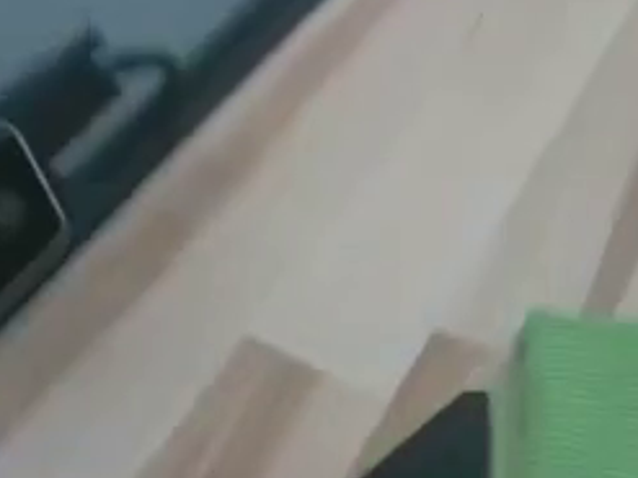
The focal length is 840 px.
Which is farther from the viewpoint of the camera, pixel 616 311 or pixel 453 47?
pixel 453 47

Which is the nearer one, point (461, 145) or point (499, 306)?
point (499, 306)

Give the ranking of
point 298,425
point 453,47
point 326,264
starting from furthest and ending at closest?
point 453,47
point 326,264
point 298,425

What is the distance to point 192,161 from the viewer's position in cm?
27.3

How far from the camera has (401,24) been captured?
12.18 inches

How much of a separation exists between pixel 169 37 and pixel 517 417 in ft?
0.584

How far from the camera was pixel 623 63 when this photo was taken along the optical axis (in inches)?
11.63

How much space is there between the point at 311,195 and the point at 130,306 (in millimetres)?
61

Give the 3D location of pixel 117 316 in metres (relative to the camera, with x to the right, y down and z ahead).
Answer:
(-0.052, 0.021, 0.241)

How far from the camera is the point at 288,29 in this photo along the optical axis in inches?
12.12

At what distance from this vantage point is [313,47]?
302 millimetres

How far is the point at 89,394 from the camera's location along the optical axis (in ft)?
0.747

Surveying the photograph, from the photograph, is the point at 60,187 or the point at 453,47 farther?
the point at 453,47

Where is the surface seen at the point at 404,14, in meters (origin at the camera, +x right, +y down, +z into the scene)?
(0.032, -0.083, 0.312)

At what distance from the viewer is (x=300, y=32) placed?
1.008 feet

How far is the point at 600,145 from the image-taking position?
272 millimetres

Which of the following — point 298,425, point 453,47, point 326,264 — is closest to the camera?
point 298,425

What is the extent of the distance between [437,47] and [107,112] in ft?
0.368

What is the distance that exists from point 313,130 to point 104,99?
62 mm

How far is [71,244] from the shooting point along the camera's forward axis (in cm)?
25.2

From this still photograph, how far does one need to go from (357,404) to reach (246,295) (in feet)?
0.150

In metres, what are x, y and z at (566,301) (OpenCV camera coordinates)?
(0.072, 0.018, 0.236)

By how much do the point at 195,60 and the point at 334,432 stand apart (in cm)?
14.3
